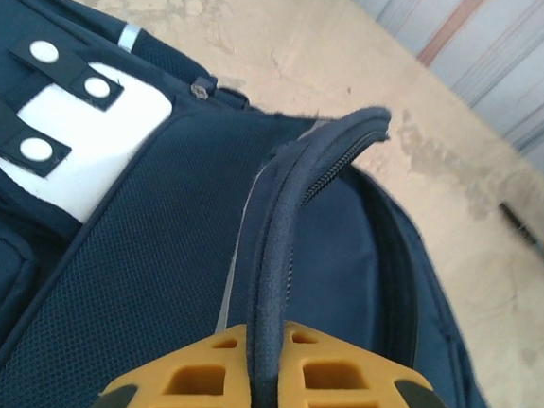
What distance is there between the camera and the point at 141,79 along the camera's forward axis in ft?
0.80

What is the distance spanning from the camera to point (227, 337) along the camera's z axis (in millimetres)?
82

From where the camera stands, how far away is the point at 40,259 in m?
0.16

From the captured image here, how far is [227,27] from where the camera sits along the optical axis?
450 mm

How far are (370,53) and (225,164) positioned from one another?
0.44 meters

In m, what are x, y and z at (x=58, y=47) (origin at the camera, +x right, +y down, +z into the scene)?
(-0.131, -0.095, 0.219)

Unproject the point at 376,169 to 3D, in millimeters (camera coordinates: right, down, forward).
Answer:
(113, -37, 406)

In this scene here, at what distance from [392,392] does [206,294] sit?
0.397ft

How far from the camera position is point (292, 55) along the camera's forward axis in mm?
473

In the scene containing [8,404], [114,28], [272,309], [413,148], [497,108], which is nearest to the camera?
[272,309]

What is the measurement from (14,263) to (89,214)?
0.04 meters

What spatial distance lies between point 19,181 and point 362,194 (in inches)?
7.73

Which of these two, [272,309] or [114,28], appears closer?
[272,309]

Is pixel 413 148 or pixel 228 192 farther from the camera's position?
pixel 413 148

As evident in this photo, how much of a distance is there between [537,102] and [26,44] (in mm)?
678

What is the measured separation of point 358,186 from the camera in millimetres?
249

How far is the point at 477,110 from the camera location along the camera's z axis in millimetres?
645

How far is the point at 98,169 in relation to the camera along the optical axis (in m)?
0.19

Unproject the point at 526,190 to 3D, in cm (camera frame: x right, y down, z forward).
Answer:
(34.9, -1.8, 51.3)

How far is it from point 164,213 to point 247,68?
11.21 inches

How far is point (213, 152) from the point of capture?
222mm

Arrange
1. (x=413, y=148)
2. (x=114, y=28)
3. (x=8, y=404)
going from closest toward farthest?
(x=8, y=404) → (x=114, y=28) → (x=413, y=148)

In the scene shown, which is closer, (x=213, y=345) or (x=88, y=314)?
(x=213, y=345)
